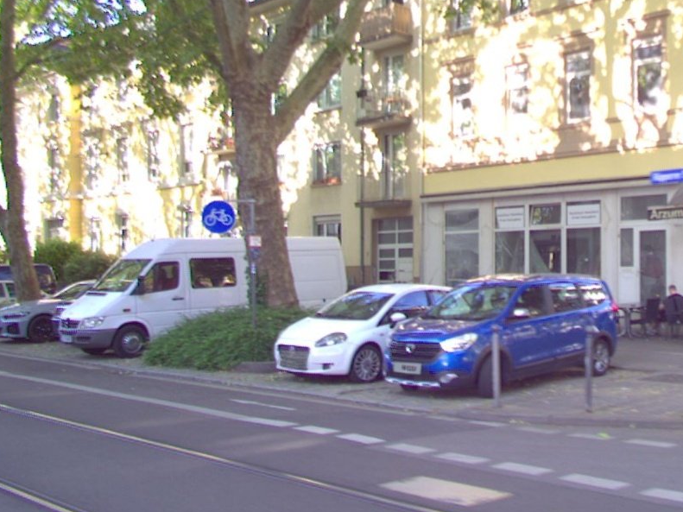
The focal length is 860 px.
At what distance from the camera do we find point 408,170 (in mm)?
30266

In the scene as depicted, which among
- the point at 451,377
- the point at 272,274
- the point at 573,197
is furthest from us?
the point at 573,197

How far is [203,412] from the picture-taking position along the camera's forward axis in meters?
11.5

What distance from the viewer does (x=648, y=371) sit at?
1452cm

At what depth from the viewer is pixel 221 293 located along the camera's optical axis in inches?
861

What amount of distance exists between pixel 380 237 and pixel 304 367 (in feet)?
62.5

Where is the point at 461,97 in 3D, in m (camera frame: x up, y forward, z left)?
(5.57, 30.88, -4.32)

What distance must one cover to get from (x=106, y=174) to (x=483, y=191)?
26522mm

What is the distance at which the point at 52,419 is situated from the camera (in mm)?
10659

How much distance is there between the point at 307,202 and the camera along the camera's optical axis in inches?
1368

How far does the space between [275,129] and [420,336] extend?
6.96m

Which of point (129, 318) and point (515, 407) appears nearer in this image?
point (515, 407)

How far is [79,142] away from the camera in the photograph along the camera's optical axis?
49.8 m

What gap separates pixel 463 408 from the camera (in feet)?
38.1

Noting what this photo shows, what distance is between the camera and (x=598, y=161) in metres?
23.9

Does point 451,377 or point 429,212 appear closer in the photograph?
point 451,377

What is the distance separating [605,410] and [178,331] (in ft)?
31.5

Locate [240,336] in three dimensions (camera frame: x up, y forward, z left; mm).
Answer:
(-1394, 15926, 1737)

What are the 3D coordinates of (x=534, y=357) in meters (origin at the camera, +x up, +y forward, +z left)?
(-1.45, 12.32, -2.81)

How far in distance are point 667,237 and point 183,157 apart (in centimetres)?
2623

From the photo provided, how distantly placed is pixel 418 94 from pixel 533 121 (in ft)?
17.7

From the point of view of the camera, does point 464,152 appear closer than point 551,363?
No

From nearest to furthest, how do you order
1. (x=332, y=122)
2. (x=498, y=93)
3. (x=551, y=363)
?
(x=551, y=363)
(x=498, y=93)
(x=332, y=122)
